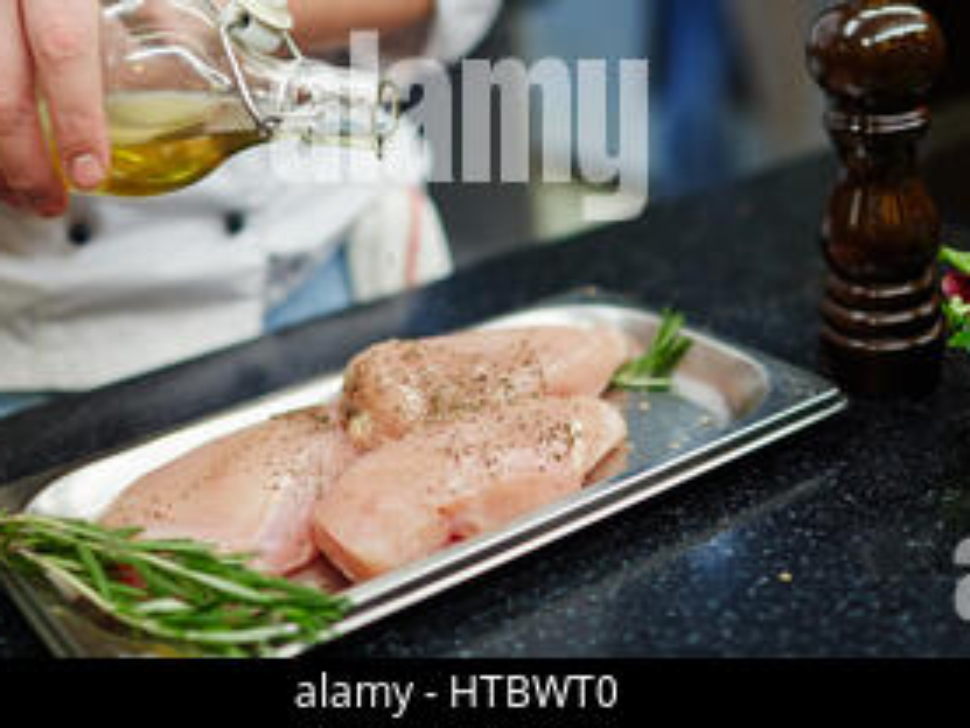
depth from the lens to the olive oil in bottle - 837 mm
